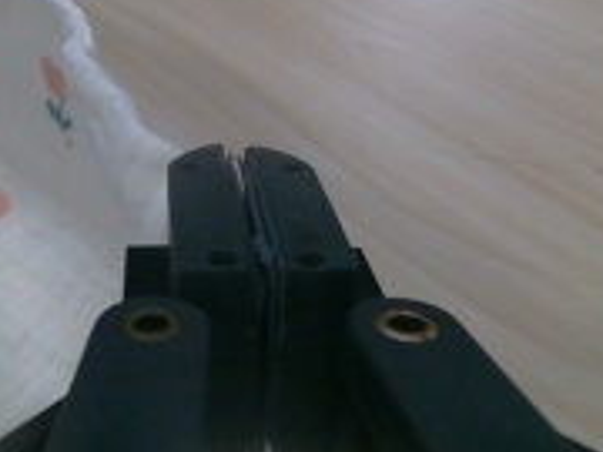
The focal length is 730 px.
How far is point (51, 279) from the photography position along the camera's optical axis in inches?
9.24

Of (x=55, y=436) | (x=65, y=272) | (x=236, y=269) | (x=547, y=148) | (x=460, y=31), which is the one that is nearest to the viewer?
(x=55, y=436)

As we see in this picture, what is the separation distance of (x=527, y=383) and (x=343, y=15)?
0.563 ft

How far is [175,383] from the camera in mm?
63

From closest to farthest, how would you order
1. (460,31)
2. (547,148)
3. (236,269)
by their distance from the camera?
(236,269) → (547,148) → (460,31)

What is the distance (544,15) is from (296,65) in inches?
3.97

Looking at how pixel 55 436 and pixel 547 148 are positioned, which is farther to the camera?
pixel 547 148

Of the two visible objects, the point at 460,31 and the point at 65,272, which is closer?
the point at 65,272

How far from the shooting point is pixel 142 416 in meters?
0.058

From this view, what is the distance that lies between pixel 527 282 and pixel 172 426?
0.193m

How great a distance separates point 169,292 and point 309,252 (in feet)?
0.054

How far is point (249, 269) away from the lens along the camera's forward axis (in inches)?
3.13

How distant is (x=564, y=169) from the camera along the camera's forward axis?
0.261 meters

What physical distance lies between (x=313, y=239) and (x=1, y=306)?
6.98 inches

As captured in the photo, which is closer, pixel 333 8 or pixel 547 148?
pixel 547 148

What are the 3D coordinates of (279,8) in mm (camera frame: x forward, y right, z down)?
(321, -10, -97)

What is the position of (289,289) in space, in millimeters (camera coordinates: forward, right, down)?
(79, -2, 7)

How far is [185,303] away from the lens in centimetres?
7.8

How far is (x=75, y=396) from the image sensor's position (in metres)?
0.060

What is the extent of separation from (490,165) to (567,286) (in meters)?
0.049

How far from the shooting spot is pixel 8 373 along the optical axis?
0.217 m

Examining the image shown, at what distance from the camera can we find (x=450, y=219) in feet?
0.820

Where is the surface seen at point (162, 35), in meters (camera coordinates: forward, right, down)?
(0.315, -0.062, -0.085)
